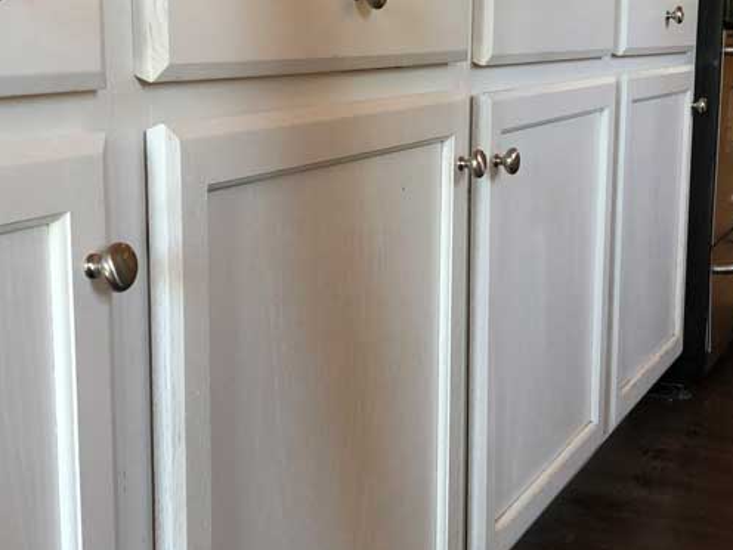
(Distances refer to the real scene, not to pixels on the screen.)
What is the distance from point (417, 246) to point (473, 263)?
159 mm

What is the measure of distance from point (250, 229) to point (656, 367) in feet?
5.24

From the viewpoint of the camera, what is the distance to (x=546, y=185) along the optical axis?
1.63 m

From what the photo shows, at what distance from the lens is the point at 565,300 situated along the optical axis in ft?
5.85

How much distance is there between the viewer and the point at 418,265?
4.20 feet

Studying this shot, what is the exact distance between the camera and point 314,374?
3.57ft

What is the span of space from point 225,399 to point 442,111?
0.46 m

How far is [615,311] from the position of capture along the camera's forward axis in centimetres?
204

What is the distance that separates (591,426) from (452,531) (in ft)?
1.96

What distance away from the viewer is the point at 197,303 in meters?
0.89

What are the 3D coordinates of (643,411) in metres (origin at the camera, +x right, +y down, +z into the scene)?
(0.59, 0.29, 2.65)

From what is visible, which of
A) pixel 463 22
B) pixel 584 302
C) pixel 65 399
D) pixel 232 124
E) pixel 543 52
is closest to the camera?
pixel 65 399

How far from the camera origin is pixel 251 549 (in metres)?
1.02

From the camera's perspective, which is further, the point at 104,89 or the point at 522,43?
the point at 522,43

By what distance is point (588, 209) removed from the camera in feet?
6.10

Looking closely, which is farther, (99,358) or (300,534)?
(300,534)

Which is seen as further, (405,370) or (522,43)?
(522,43)

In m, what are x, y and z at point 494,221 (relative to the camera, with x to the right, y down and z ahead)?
(0.15, -0.06, 1.45)

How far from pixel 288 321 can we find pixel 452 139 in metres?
0.37

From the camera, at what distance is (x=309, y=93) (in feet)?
3.43

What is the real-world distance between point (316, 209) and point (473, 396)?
466 millimetres

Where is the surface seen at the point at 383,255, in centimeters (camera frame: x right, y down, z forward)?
(2, -2, 119)

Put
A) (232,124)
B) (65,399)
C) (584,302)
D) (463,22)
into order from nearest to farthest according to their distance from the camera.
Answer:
(65,399) < (232,124) < (463,22) < (584,302)
